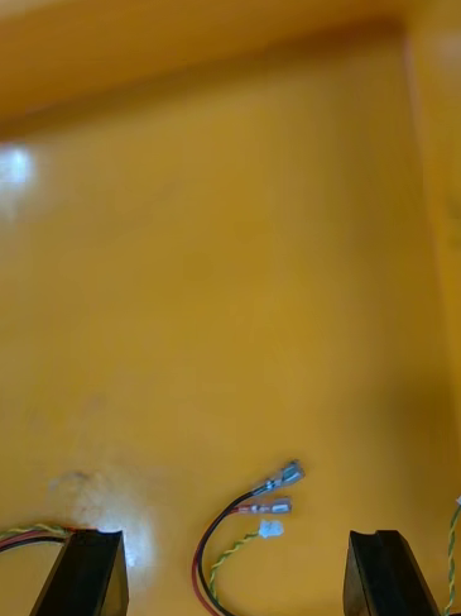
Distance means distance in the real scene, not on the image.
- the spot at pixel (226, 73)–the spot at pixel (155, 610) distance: 221 mm
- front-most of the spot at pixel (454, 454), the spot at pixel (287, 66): The spot at pixel (287, 66)
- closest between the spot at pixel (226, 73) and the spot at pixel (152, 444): The spot at pixel (226, 73)
